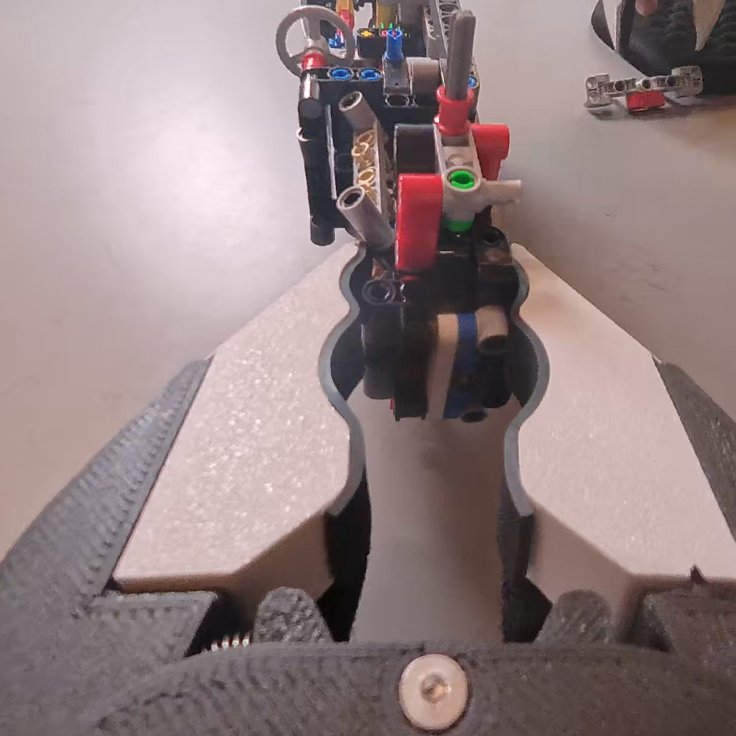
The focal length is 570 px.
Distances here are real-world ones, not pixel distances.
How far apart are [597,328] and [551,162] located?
0.686ft

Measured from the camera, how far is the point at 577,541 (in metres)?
0.067

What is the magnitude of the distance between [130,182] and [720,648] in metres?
0.285

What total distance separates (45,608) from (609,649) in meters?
0.058

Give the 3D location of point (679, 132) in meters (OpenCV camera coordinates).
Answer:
(0.175, -0.133, 0.286)

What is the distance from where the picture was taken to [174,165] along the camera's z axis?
279mm

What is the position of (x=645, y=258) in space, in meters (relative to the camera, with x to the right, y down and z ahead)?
(0.125, -0.050, 0.237)

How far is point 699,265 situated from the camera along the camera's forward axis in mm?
234

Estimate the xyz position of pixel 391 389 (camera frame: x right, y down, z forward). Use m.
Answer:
(0.006, 0.003, 0.127)

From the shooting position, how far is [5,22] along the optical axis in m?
0.356

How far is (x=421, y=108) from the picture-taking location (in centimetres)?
14.2

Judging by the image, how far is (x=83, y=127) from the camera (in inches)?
11.70

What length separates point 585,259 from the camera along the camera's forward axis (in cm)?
23.8

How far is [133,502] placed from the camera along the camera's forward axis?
0.078m

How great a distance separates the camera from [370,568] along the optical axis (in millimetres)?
177
